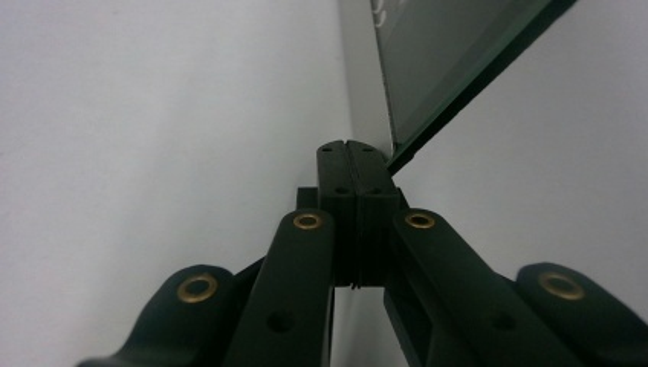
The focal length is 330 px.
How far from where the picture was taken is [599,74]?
128mm

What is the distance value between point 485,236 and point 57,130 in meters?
0.16

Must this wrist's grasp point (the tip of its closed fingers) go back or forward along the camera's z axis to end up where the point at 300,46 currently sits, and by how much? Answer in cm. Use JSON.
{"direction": "forward", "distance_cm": 2.8}

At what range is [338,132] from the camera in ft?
0.37

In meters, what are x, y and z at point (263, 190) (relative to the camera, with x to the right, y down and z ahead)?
(-0.021, 0.002, 0.113)

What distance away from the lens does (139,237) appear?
0.360 feet

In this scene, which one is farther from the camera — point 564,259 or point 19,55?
point 19,55

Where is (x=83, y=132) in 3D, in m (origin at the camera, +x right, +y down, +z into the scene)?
(-0.091, -0.020, 0.125)

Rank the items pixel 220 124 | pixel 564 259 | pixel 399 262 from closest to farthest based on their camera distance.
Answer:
1. pixel 399 262
2. pixel 564 259
3. pixel 220 124

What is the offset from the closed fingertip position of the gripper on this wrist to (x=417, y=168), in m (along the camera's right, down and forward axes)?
(0.028, -0.001, 0.008)

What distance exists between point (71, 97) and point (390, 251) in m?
0.14

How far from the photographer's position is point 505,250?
104mm

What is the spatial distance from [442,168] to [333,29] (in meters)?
0.07

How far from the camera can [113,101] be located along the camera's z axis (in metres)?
0.13

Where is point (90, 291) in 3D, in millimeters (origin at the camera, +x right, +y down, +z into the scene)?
(-74, 34, 104)

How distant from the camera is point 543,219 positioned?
0.354 feet

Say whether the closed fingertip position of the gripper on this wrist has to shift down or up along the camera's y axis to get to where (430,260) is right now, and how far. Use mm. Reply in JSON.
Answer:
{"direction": "down", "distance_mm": 19}

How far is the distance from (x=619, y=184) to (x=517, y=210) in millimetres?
37

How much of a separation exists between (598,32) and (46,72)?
228mm

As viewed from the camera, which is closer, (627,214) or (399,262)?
(399,262)

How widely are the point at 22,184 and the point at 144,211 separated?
48mm

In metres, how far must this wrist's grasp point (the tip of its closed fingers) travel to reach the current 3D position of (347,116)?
0.02

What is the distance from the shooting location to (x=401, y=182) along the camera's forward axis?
0.361ft

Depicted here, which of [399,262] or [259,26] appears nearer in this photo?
[399,262]

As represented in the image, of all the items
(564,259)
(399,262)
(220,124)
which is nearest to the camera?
(399,262)

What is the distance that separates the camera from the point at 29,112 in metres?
0.13

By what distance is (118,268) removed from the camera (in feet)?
0.35
